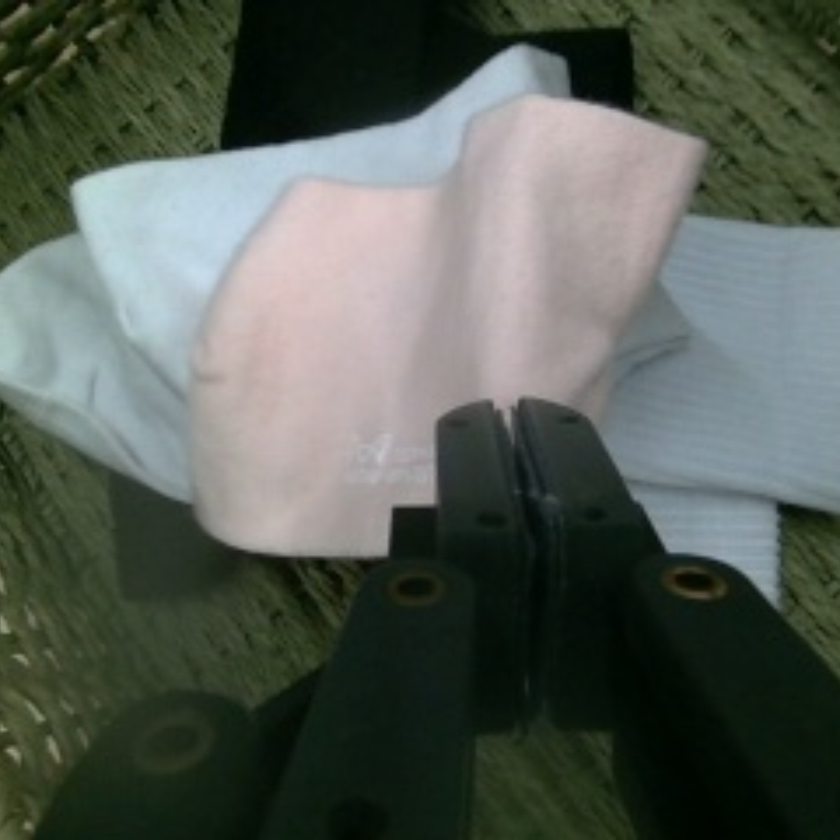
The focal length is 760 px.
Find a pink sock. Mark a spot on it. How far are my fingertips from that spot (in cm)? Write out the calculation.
Where the fingertips would meet: pixel (499, 463), depth ≈ 11.2 cm
Pink sock: pixel (411, 302), depth ≈ 15.3 cm
Ahead = object depth - fingertip depth = 15.3 - 11.2 = 4.1 cm
Right of the fingertips ≈ -1.5 cm
Down from the fingertips ≈ -3.0 cm
Straight-line distance = sqrt(ahead^2 + right^2 + down^2) = sqrt(4.1^2 + (-1.5)^2 + (-3.0)^2) = 5.3 cm
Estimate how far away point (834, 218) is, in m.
0.192
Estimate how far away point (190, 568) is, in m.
0.197
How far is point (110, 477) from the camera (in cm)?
20.1
